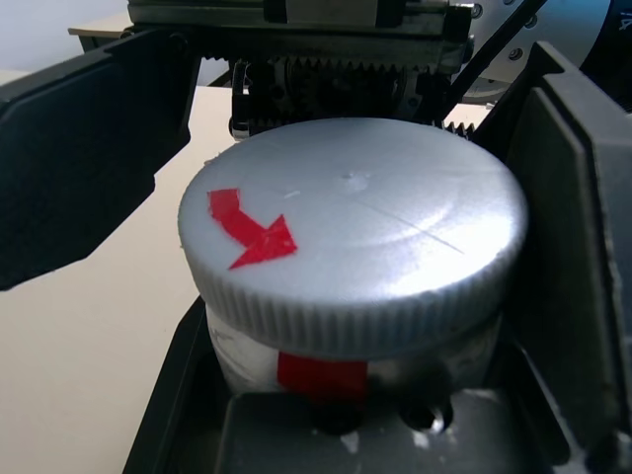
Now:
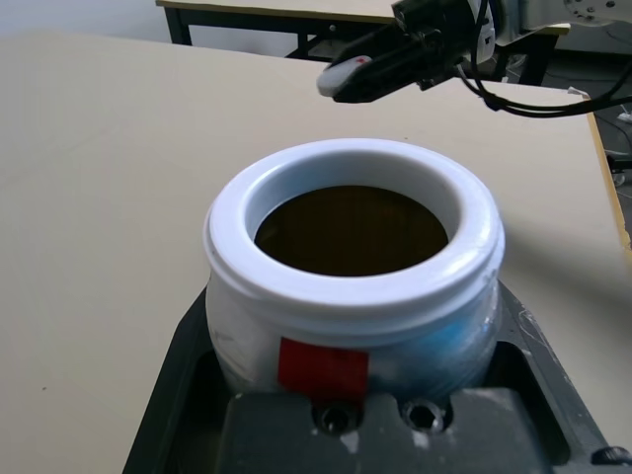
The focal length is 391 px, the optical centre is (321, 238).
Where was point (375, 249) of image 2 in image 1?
moved
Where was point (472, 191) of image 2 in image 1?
moved
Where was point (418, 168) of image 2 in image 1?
moved
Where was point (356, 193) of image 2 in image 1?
moved
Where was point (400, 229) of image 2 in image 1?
moved
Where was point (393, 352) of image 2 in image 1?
on the gripper
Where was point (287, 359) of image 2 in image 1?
on the gripper
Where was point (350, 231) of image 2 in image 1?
moved
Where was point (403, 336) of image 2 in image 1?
on the gripper
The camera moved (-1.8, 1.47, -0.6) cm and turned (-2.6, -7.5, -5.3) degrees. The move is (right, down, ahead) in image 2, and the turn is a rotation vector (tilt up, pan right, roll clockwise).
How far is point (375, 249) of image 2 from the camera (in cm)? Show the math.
In image 1: it moved, so can't triangulate
Depth by eye ≈ 10.4 cm
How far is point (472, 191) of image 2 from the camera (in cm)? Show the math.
In image 1: it moved, so can't triangulate
Depth by eye ≈ 8.1 cm
